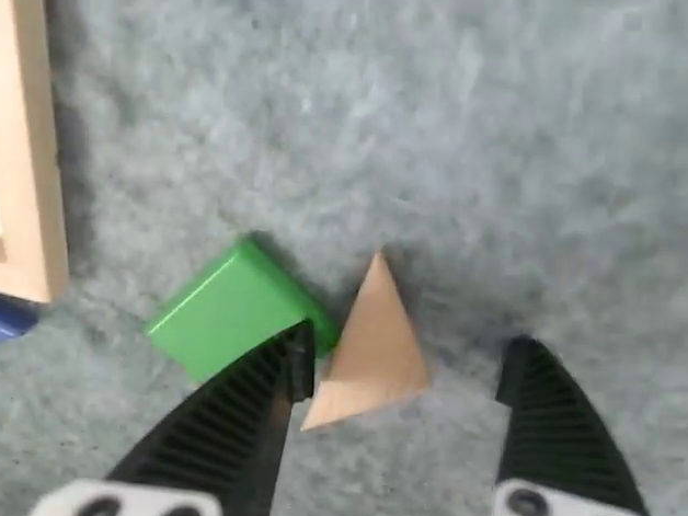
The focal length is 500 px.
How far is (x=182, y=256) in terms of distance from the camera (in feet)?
0.40

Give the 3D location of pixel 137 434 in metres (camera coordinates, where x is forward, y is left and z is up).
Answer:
(0.157, 0.065, -0.055)

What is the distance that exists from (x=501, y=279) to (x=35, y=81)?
107 millimetres

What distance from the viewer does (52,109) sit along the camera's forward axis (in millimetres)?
106

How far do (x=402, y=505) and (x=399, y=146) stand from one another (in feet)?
0.38

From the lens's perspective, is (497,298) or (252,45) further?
(497,298)

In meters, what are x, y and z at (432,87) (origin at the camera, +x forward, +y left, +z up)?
(0.095, -0.017, 0.033)

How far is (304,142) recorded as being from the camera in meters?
0.10

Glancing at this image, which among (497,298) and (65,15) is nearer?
(65,15)

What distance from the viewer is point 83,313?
0.443 ft

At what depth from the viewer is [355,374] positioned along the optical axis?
0.12 metres

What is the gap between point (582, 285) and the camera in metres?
0.11

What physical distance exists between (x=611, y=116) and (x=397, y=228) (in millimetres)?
47

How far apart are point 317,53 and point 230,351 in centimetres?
7.2

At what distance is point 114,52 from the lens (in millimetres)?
99

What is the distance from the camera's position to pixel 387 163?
0.342 ft

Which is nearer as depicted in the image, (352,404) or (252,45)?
(252,45)

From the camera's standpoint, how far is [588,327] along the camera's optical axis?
11.8 centimetres

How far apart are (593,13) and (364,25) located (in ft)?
0.13

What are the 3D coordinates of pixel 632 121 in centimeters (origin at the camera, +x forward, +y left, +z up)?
(9.4, -5.4, 2.6)

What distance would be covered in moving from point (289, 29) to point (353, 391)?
0.08m
